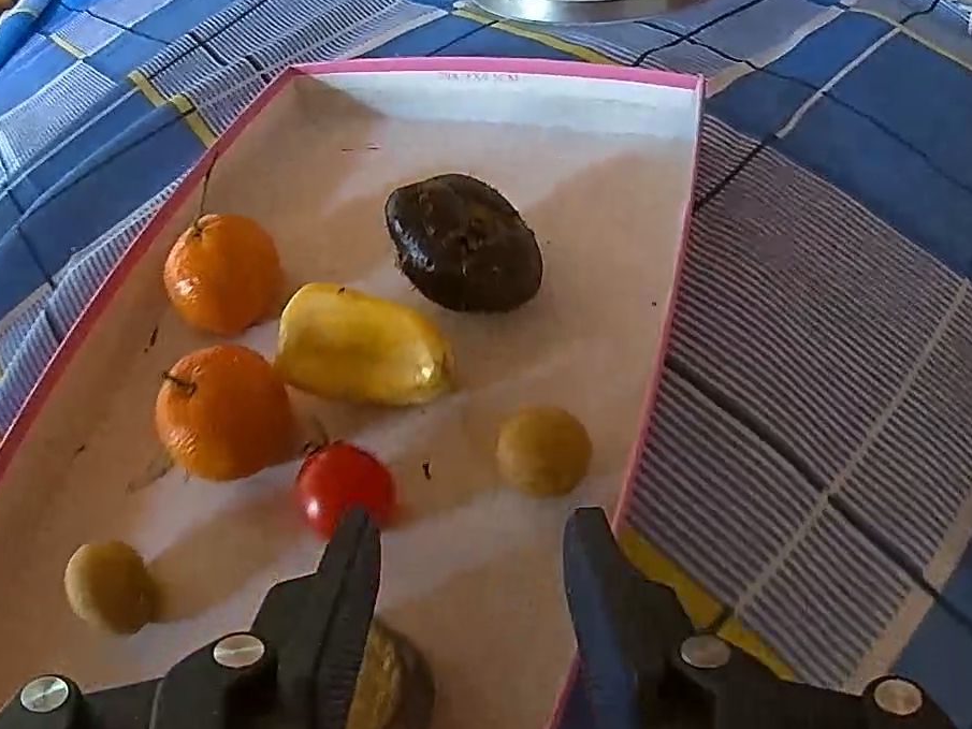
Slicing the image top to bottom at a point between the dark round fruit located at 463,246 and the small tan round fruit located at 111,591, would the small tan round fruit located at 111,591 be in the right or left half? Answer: left
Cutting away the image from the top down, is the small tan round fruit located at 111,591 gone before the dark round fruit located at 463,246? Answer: no
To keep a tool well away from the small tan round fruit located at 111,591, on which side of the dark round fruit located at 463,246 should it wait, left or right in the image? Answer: right
